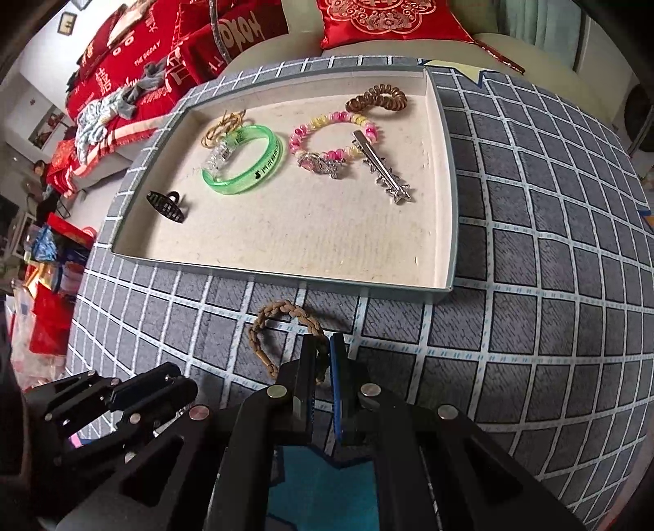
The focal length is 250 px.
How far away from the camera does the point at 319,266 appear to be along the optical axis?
0.525ft

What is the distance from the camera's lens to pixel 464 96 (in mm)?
176

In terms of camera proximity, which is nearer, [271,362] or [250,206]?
[271,362]

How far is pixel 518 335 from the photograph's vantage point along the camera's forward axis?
4.55 inches

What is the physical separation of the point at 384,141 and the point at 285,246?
116 millimetres

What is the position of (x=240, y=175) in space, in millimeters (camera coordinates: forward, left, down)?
(182, 64, -83)

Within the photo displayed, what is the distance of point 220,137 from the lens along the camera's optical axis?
0.212 meters

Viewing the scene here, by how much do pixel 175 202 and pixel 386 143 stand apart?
20.4 centimetres

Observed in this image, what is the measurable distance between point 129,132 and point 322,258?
1356 mm

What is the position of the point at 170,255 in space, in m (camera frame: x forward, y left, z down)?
(0.203, 0.139, -0.022)

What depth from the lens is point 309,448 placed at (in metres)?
0.130

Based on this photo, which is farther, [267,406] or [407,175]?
[407,175]

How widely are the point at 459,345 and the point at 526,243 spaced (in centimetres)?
8.7

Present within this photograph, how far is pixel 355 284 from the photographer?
11.8cm

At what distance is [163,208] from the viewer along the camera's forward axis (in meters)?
0.198

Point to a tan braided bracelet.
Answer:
(278, 326)

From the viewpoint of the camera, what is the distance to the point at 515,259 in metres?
0.128

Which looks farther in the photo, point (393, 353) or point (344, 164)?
point (344, 164)
